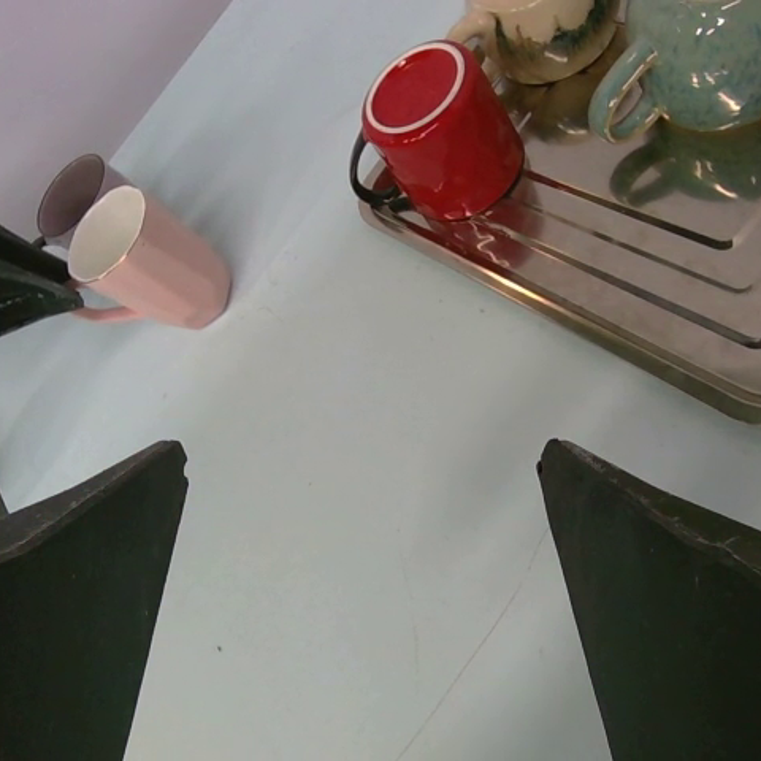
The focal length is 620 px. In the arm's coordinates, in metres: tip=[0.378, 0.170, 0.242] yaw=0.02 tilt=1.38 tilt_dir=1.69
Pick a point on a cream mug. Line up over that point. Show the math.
Cream mug: pixel (541, 40)
Going straight down, the gripper lands at: (564, 583)
Gap right in the image ≈ 0.048 m (measured parallel to the ground, though from here the point appears left of the landing spot)
Gap up in the image ≈ 0.329 m
Image right, in the arm's axes = (cos(yaw), sin(yaw)) = (cos(0.02), sin(0.02)) = (1.000, 0.020)
Image up, in the arm's axes = (-sin(yaw), cos(yaw)) = (-0.020, 1.000)
Move = gap right × image right + gap up × image up = 0.048 × (1.000, 0.020) + 0.329 × (-0.020, 1.000) = (0.041, 0.330) m
Goal = tip + move = (0.378, 0.170) + (0.041, 0.330) = (0.419, 0.500) m
Distance to move = √(0.041² + 0.330²) = 0.333 m
Already lined up (within 0.02 m)? 0.333 ≥ 0.02, so no
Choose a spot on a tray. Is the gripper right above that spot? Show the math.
Tray: pixel (703, 254)
Going straight down, the gripper lands at: (564, 583)
Gap right in the image ≈ 0.104 m
Gap up in the image ≈ 0.171 m
Image right, in the arm's axes = (cos(yaw), sin(yaw)) = (cos(0.02), sin(0.02)) = (1.000, 0.020)
Image up, in the arm's axes = (-sin(yaw), cos(yaw)) = (-0.020, 1.000)
Move = gap right × image right + gap up × image up = 0.104 × (1.000, 0.020) + 0.171 × (-0.020, 1.000) = (0.101, 0.173) m
Goal = tip + move = (0.378, 0.170) + (0.101, 0.173) = (0.479, 0.343) m
Distance to move = √(0.101² + 0.173²) = 0.200 m
Lined up (within 0.02 m)? 0.200 ≥ 0.02, so no
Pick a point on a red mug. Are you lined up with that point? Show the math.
Red mug: pixel (446, 138)
Going straight down, the gripper lands at: (564, 583)
Gap right in the image ≈ -0.018 m
Gap up in the image ≈ 0.255 m
Image right, in the arm's axes = (cos(yaw), sin(yaw)) = (cos(0.02), sin(0.02)) = (1.000, 0.020)
Image up, in the arm's axes = (-sin(yaw), cos(yaw)) = (-0.020, 1.000)
Move = gap right × image right + gap up × image up = -0.018 × (1.000, 0.020) + 0.255 × (-0.020, 1.000) = (-0.023, 0.255) m
Goal = tip + move = (0.378, 0.170) + (-0.023, 0.255) = (0.355, 0.425) m
Distance to move = √((-0.023)² + 0.255²) = 0.256 m
Lined up (within 0.02 m)? 0.256 ≥ 0.02, so no
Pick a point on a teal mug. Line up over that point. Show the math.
Teal mug: pixel (717, 64)
Going straight down, the gripper lands at: (564, 583)
Gap right in the image ≈ 0.130 m
Gap up in the image ≈ 0.239 m
Image right, in the arm's axes = (cos(yaw), sin(yaw)) = (cos(0.02), sin(0.02)) = (1.000, 0.020)
Image up, in the arm's axes = (-sin(yaw), cos(yaw)) = (-0.020, 1.000)
Move = gap right × image right + gap up × image up = 0.130 × (1.000, 0.020) + 0.239 × (-0.020, 1.000) = (0.125, 0.242) m
Goal = tip + move = (0.378, 0.170) + (0.125, 0.242) = (0.503, 0.412) m
Distance to move = √(0.125² + 0.242²) = 0.272 m
Already lined up (within 0.02 m)? 0.272 ≥ 0.02, so no
